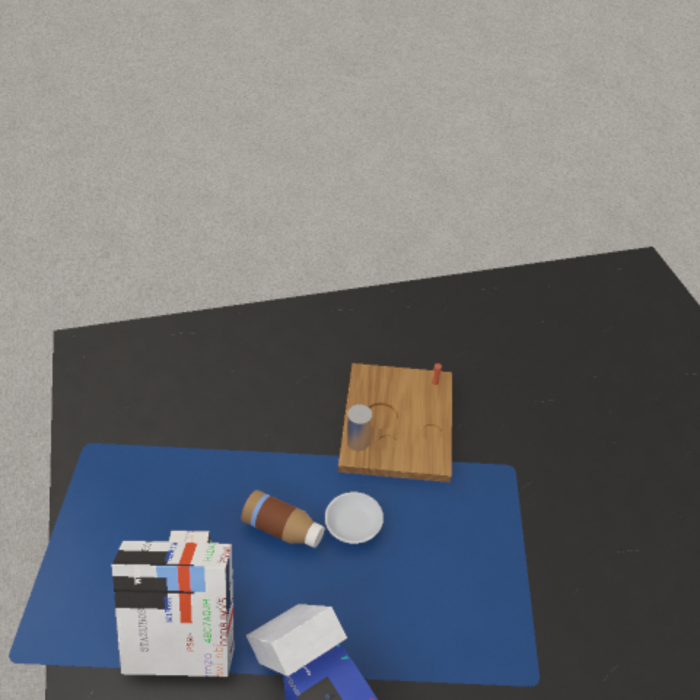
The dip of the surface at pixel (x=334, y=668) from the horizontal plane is 0 deg.
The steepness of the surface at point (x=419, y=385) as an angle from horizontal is 0 deg.
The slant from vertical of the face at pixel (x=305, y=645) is 59 deg.
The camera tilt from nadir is 44 deg.
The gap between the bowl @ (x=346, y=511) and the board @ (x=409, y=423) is 1.7 inches.
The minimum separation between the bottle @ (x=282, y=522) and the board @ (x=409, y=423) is 3.7 inches.
